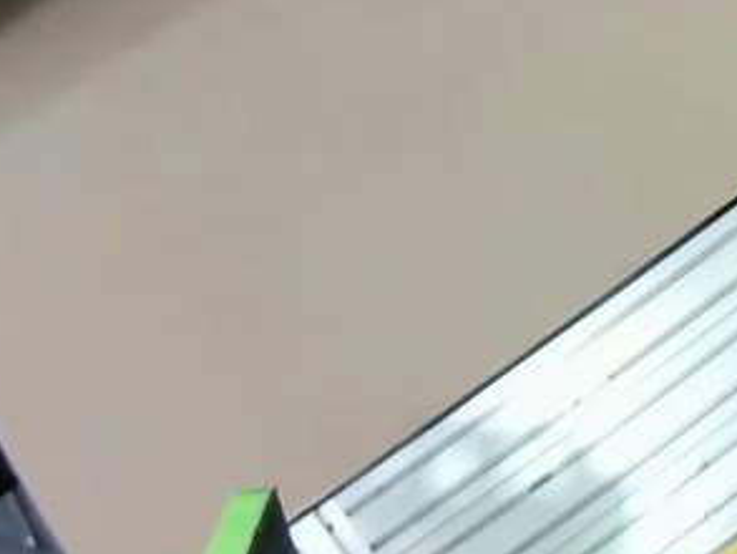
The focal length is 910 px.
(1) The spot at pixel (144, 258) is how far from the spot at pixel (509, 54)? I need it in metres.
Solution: 0.245 metres
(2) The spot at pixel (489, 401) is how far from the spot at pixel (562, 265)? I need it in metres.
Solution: 0.167 metres
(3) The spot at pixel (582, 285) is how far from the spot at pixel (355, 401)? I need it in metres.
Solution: 0.142 metres
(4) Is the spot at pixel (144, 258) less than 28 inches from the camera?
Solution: yes
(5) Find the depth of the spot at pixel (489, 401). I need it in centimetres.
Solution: 63.6 centimetres
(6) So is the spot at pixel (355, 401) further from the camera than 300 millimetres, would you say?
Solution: yes
